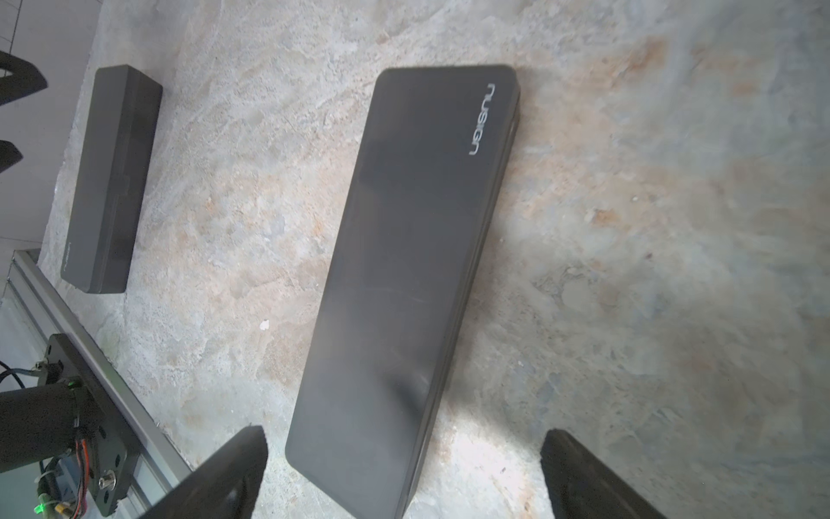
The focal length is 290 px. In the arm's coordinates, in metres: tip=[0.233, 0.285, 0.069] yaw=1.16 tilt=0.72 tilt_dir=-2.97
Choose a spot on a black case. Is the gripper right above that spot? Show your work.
Black case: pixel (442, 120)
Where the gripper would land: (456, 391)
Offset right in the image ≈ 0.003 m
Offset up in the image ≈ 0.121 m
Image right, in the arm's axes = (cos(yaw), sin(yaw)) = (cos(1.16), sin(1.16)) = (0.399, 0.917)
Image up, in the arm's axes = (-sin(yaw), cos(yaw)) = (-0.917, 0.399)
Move = offset right * image right + offset up * image up = 0.003 * (0.399, 0.917) + 0.121 * (-0.917, 0.399) = (-0.110, 0.051) m
New position = tip + move = (0.233, 0.285) + (-0.110, 0.051) = (0.123, 0.336) m
Distance to move = sqrt((-0.110)^2 + 0.051^2) = 0.121 m
Lined up (within 0.02 m)? 0.121 >= 0.02, so no
